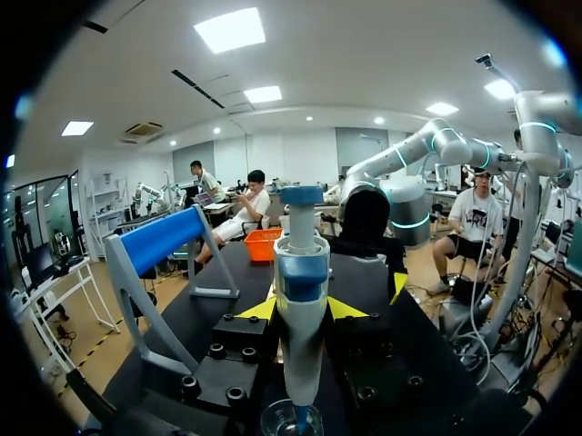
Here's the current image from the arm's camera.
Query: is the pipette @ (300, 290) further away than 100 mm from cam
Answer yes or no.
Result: No.
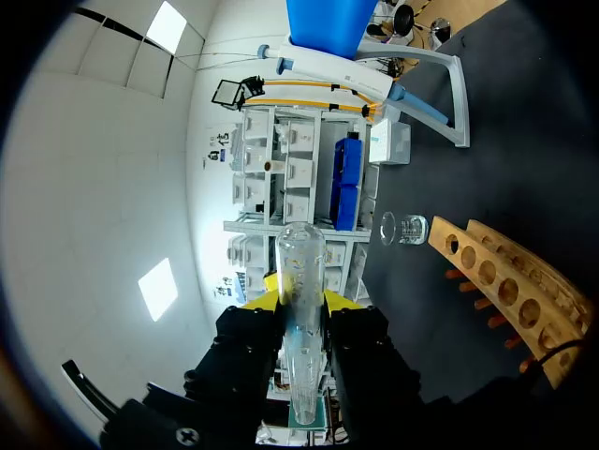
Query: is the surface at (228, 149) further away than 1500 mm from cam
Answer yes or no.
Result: Yes.
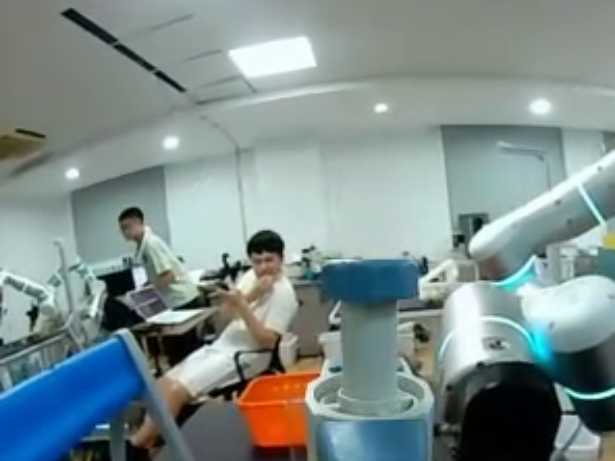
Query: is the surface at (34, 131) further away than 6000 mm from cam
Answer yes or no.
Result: No.
